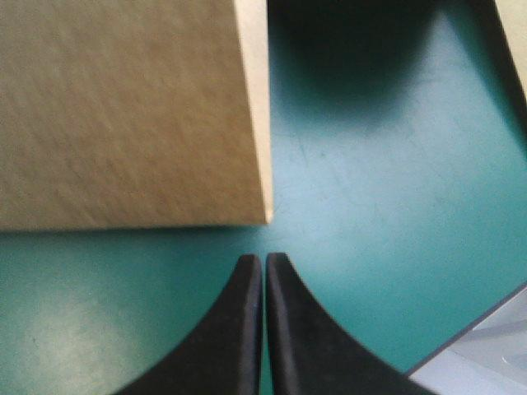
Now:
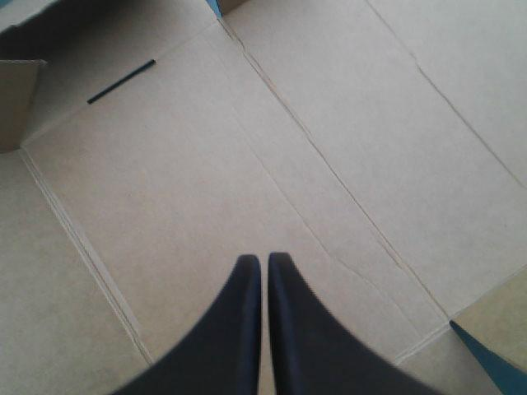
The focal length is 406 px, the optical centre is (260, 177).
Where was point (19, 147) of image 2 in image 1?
out of view
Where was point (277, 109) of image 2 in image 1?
out of view
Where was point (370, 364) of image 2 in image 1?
on the gripper
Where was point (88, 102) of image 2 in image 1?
out of view
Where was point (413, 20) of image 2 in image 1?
out of view
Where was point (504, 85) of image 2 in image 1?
out of view
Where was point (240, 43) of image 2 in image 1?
out of view
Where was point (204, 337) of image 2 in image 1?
on the gripper
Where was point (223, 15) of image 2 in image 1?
out of view
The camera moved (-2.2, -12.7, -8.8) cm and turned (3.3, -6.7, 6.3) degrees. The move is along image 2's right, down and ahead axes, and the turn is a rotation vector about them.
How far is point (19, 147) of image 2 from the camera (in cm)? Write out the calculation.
Same point in image 1: out of view, so can't triangulate
Estimated depth ≈ 31.2 cm
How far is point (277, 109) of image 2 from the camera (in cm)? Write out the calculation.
Same point in image 1: out of view, so can't triangulate
Estimated depth ≈ 30.4 cm
